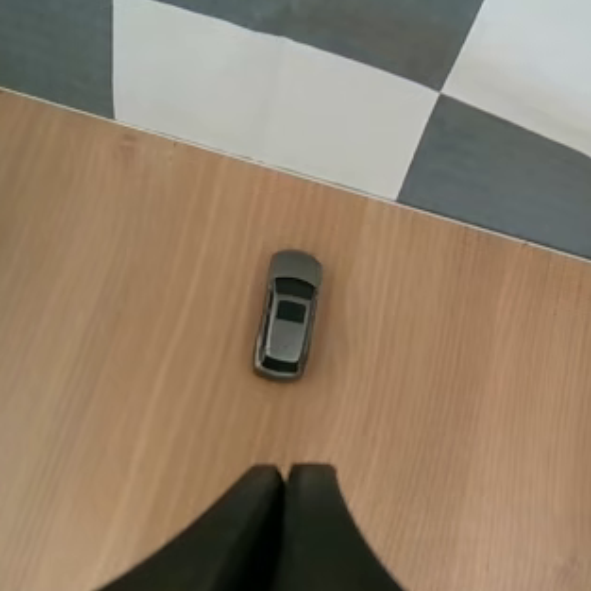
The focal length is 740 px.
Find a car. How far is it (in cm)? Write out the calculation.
Location: (295, 274)
Opposite edges: (277, 378), (299, 251)
Span in pixels = √((299 − 277)² + (378 − 251)²) = 129 px
Physical span ≈ 6.6 cm
Depth = focal length × physical span ÷ span in pixels = 740 × 6.6 ÷ 129 = 37.9 cm
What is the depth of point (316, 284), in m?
0.37
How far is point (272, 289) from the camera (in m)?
0.36
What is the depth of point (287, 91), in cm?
36.1
